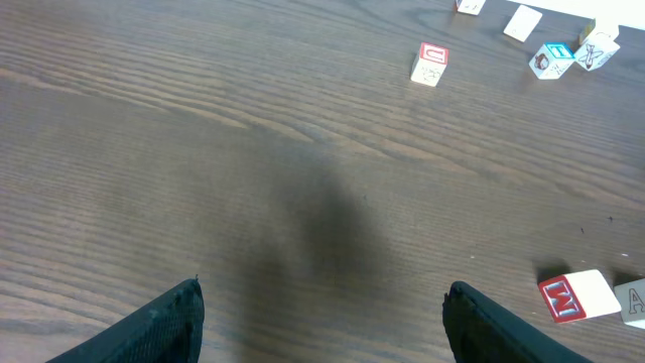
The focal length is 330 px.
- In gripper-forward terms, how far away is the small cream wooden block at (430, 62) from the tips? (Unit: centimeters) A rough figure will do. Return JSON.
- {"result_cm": 29}
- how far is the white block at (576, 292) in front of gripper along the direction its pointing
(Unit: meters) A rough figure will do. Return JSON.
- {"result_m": 0.10}
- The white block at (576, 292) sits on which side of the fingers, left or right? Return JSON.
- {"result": "right"}
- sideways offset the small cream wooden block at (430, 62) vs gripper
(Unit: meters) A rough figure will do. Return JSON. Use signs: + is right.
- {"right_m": 0.11}
